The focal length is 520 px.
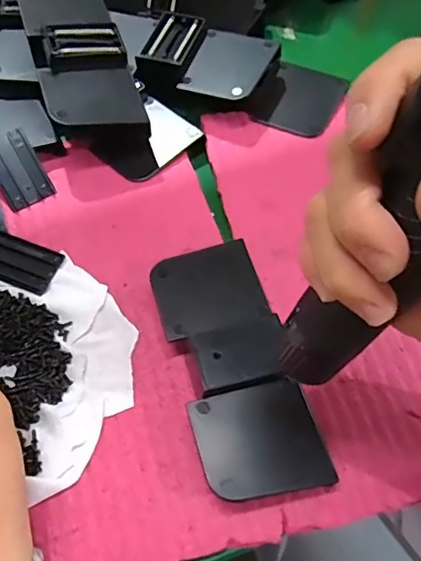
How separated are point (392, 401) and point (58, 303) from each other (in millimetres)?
224

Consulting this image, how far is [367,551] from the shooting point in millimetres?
499

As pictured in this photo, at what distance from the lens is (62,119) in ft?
1.218

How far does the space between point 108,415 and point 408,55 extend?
248mm

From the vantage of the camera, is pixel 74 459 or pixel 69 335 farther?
pixel 69 335

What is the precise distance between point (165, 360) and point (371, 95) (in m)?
0.227

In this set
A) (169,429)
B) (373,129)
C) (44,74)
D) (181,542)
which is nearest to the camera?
(373,129)

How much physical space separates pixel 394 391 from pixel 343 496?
7.4 centimetres

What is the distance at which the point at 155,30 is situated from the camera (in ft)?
1.463

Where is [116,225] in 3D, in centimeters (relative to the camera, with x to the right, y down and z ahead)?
(-7.0, -4.1, 38.7)

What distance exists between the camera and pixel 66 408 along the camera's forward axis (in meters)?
0.312

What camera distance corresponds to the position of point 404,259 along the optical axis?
16.3 centimetres

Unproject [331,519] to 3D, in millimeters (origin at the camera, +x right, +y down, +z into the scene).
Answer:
(68, 136, 296)

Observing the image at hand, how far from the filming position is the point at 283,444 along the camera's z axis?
297 millimetres

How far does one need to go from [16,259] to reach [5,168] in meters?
0.079

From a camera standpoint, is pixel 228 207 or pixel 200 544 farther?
pixel 228 207

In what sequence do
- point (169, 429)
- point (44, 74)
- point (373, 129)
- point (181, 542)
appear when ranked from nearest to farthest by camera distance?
point (373, 129), point (181, 542), point (169, 429), point (44, 74)

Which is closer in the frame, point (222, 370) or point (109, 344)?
point (222, 370)

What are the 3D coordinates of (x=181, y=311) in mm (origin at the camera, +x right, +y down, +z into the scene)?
(-18, 20, 328)

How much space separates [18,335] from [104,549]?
13.7cm

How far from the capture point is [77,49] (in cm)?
39.9

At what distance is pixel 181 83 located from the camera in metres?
0.421

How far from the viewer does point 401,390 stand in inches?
13.08
